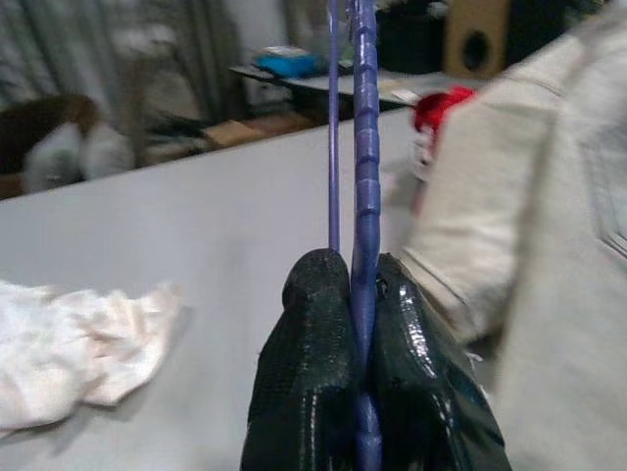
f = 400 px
- Which is at a greater distance from the camera, the spot at pixel column 420, row 300 or the spot at pixel column 464, row 298?
- The spot at pixel column 464, row 298.
- Nearer to camera: the spot at pixel column 572, row 140, or the spot at pixel column 582, row 292?
- The spot at pixel column 582, row 292.
- Tell me by how much the spot at pixel column 538, row 93 is farther from the camera than the spot at pixel column 344, row 456. Answer in inches. Spell it out.
- Eleven inches.
- Estimate how far from the lens the spot at pixel column 64, row 432 is. Answer in inches. Spell it out.
- Ten inches.
